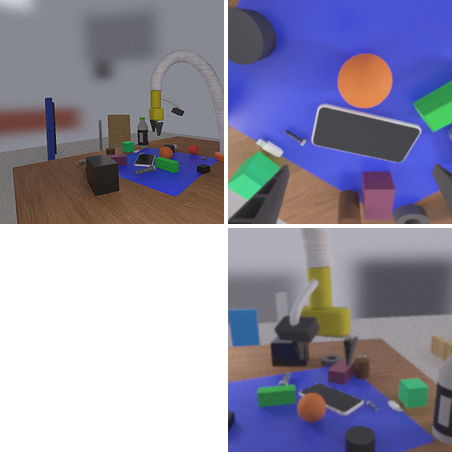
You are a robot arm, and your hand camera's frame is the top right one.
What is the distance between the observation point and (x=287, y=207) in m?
0.337

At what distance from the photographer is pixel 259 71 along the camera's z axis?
0.642 ft

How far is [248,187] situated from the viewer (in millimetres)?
235

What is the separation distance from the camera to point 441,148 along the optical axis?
246mm

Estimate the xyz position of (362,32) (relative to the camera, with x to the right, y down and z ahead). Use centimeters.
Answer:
(2.4, -8.7, 17.2)

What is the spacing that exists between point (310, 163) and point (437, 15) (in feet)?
0.862

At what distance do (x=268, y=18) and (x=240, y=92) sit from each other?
0.101m

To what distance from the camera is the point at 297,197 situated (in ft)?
1.048

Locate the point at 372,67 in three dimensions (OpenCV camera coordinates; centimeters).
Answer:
(2.9, -3.9, 14.2)

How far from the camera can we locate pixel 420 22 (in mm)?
166

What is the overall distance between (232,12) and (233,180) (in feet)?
0.712

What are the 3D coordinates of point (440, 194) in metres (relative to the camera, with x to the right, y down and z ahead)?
(0.189, 0.155, 0.299)

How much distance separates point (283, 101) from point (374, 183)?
190mm

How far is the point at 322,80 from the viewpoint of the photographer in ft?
0.654

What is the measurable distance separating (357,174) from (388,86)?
0.187 metres

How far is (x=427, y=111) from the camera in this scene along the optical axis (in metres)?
0.181

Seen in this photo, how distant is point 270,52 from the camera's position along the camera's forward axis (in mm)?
175
